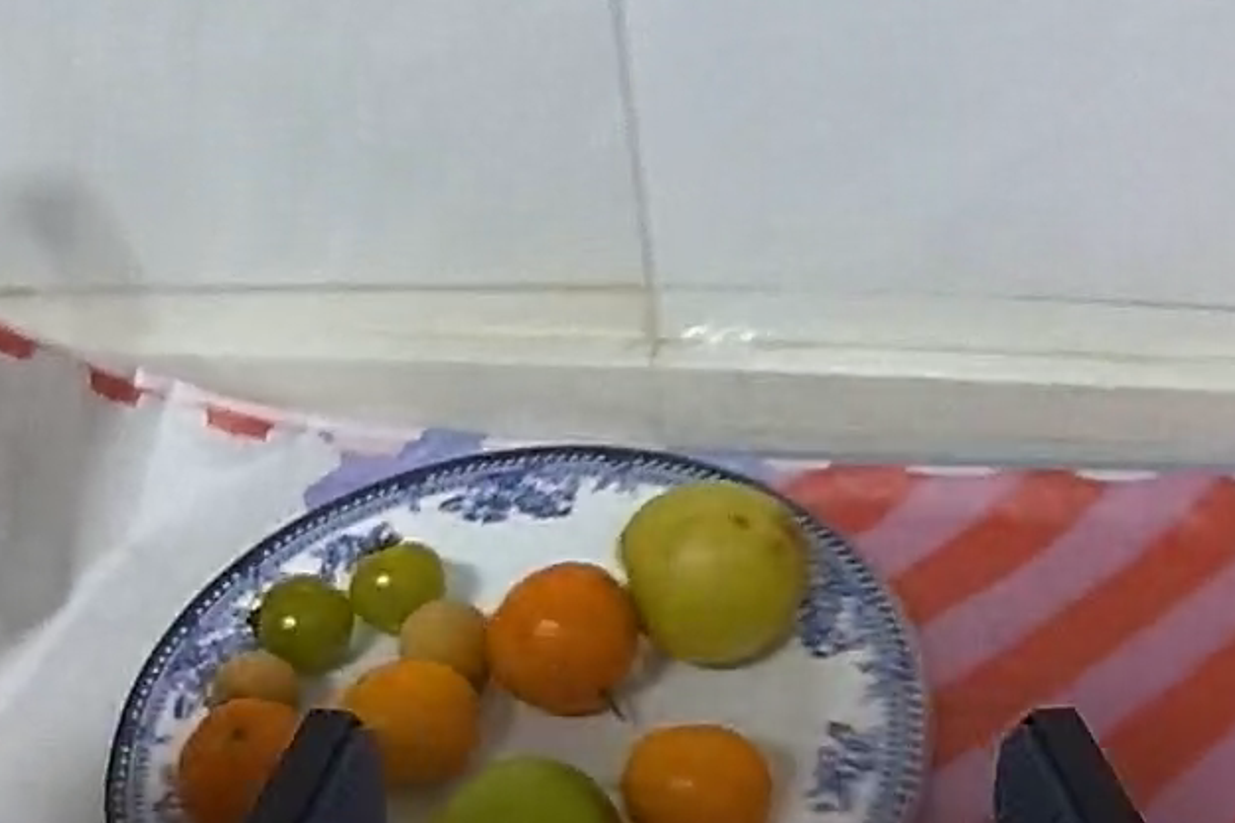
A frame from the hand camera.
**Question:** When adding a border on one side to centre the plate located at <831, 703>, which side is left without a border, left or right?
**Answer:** left

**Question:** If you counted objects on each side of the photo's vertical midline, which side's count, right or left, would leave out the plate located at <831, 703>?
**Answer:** left

